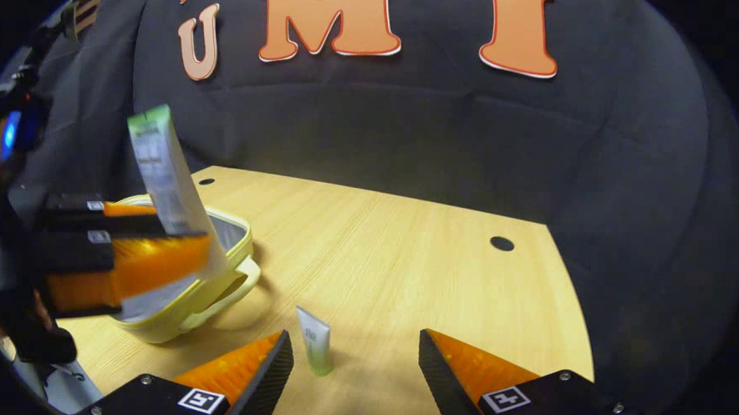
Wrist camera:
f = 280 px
**Question:** Which one's further back, the spot at (x=194, y=297) or the spot at (x=529, y=161)?
**Answer:** spot at (x=529, y=161)

**Question:** Which one's further back, the spot at (x=430, y=299) or the spot at (x=208, y=346)?
**Answer:** spot at (x=430, y=299)

**Question:** Which one's further back, the spot at (x=460, y=107) or the spot at (x=312, y=110)?
**Answer:** spot at (x=312, y=110)

**Question:** How far away does the spot at (x=183, y=108) sit from the point where this was shot in centimeters? No need to be exact. Just the number.
**Answer:** 72

